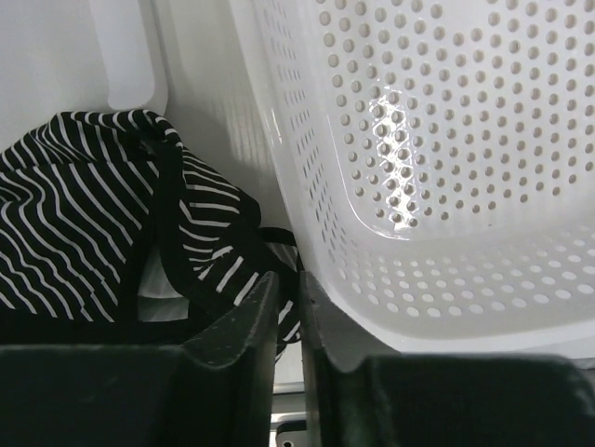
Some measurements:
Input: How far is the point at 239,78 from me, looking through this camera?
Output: Around 23.0 cm
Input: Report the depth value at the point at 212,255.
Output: Around 18.8 cm
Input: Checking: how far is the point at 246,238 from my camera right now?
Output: Around 20.0 cm
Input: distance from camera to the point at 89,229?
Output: Around 21.9 cm
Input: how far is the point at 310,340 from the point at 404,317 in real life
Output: Around 12.9 cm
